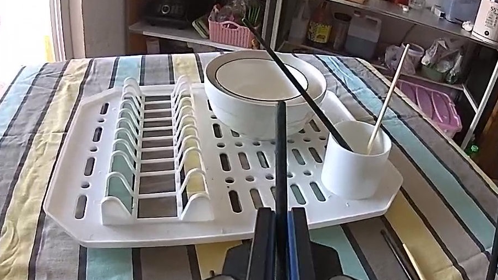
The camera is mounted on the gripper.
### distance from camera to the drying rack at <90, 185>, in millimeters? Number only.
311

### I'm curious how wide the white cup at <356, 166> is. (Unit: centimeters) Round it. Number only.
7

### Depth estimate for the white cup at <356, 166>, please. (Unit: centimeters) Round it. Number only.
34

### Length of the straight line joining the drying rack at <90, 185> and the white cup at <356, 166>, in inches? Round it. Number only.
11

